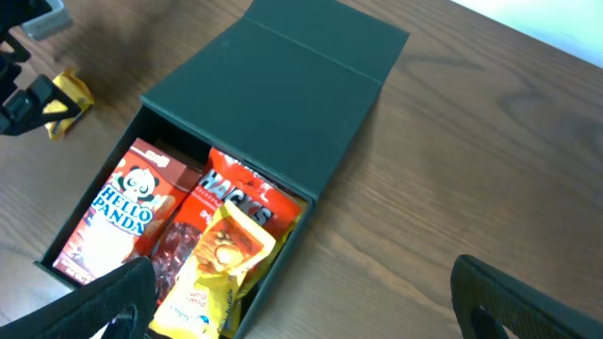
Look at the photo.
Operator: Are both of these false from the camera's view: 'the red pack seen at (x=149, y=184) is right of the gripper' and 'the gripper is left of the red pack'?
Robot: yes
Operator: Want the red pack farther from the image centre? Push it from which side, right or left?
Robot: right
